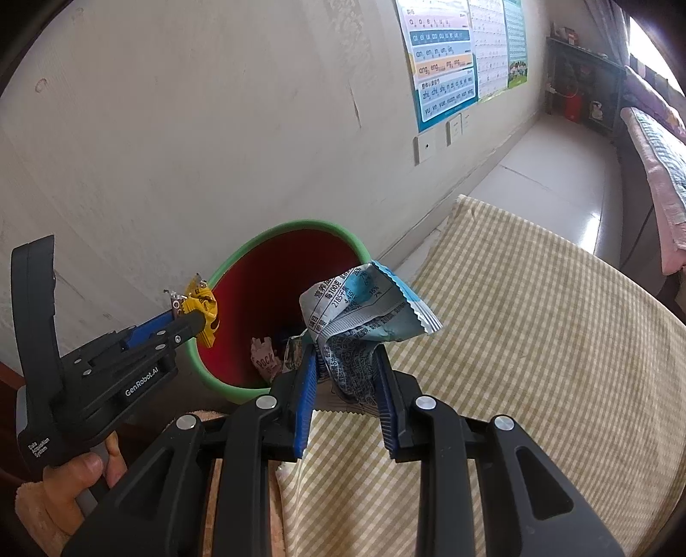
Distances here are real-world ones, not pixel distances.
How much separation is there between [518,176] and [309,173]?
1.068m

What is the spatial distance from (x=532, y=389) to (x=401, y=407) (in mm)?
213

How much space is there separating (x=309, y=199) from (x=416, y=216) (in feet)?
1.423

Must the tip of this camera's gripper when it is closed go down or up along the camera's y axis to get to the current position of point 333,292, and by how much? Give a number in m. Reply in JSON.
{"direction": "up", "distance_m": 0.035}

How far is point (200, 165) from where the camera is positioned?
322mm

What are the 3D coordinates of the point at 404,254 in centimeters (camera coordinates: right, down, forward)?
(20.1, -11.4, 85.6)

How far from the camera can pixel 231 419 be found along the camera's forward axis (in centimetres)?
6.6

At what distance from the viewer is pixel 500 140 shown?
3.158ft

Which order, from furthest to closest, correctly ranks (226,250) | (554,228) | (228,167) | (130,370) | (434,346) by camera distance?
(554,228) > (226,250) > (228,167) > (434,346) > (130,370)

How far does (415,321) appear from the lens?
11.1 cm

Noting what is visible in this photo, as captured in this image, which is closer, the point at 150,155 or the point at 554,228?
the point at 150,155

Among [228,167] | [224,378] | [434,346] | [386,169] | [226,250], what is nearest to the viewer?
[434,346]

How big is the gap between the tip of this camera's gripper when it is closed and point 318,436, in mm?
143

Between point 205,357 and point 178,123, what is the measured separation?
32.1 cm

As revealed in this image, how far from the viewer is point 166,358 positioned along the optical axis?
119 mm

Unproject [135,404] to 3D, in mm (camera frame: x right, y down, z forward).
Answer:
(-104, 58, 92)

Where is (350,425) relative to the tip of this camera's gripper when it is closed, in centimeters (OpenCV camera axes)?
(0.5, 9.1, 9.5)

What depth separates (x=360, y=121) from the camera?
1.527 ft

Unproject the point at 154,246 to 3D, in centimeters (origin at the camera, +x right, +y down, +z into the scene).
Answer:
(-29.8, -6.8, 33.4)

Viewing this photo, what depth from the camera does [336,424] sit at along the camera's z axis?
0.228 m

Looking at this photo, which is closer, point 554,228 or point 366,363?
point 366,363

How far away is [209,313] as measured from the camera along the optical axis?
0.202 m

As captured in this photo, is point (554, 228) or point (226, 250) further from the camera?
point (554, 228)

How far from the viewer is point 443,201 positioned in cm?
86.3

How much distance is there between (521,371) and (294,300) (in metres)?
0.370

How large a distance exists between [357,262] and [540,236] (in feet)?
0.829

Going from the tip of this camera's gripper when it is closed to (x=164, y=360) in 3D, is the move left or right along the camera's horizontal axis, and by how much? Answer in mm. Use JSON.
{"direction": "left", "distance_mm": 100}
